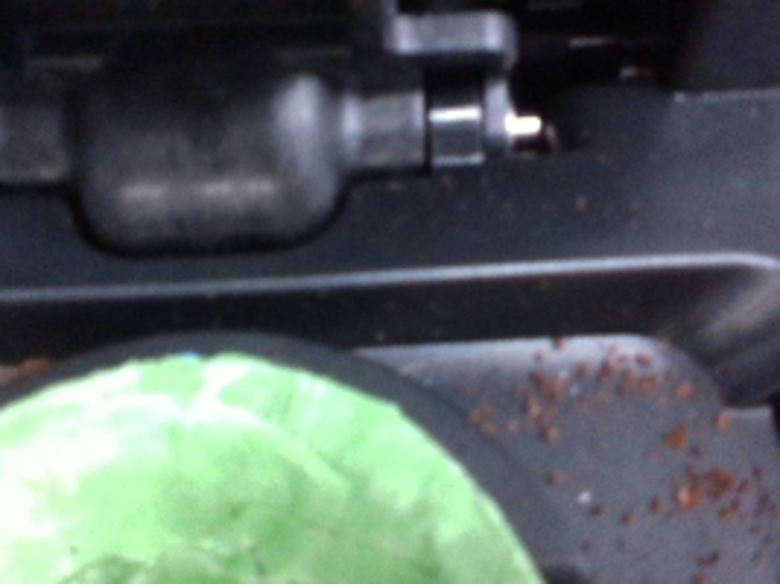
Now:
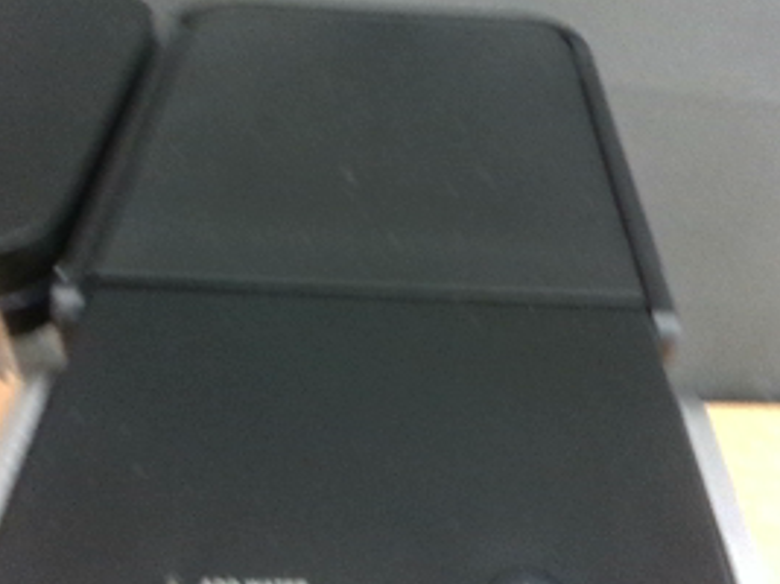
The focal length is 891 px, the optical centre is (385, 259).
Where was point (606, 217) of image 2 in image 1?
out of view
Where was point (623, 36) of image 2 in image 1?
out of view
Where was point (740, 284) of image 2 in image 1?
out of view
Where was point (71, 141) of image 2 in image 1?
out of view
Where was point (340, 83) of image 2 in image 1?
out of view
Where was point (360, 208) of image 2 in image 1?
out of view
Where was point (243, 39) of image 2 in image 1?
out of view
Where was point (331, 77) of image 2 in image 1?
out of view
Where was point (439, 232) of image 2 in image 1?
out of view
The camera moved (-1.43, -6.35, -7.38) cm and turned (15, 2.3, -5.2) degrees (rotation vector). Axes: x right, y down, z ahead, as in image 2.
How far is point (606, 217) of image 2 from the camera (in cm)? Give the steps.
Match in image 1: out of view, so can't triangulate
Depth by eye ≈ 19.9 cm
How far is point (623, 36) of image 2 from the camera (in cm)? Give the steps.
Match in image 1: out of view, so can't triangulate
Depth by eye ≈ 43.7 cm
